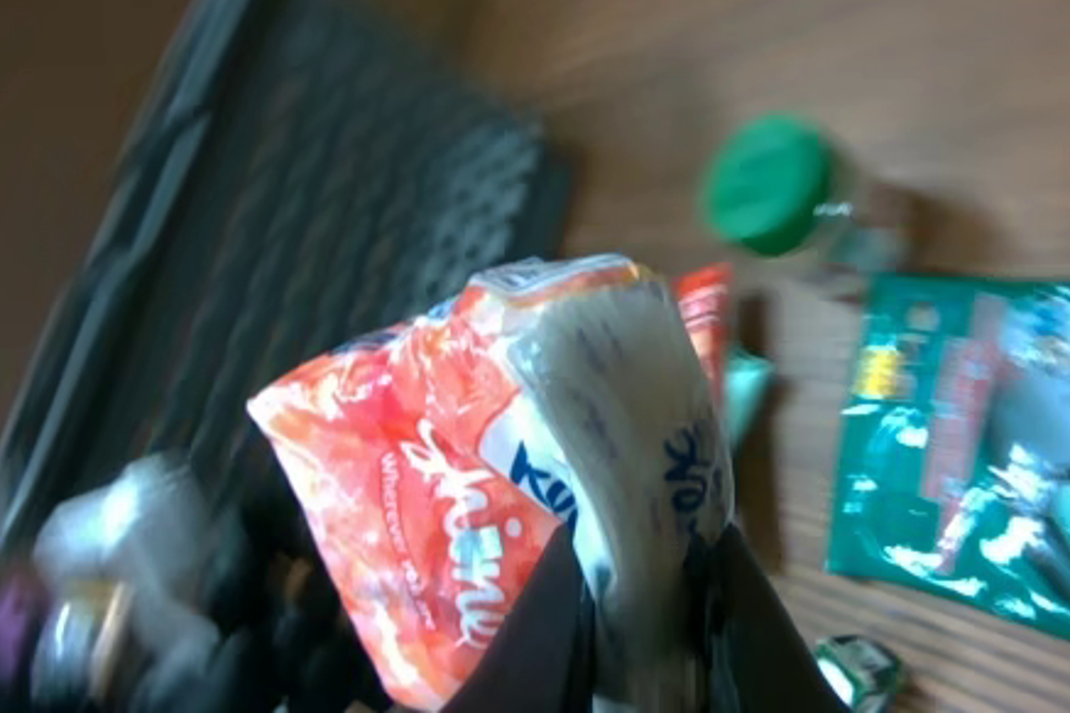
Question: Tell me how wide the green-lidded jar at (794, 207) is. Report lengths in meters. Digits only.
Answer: 0.059

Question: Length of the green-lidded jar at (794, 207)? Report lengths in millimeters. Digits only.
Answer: 102

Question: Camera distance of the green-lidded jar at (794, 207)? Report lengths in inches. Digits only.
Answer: 13.5

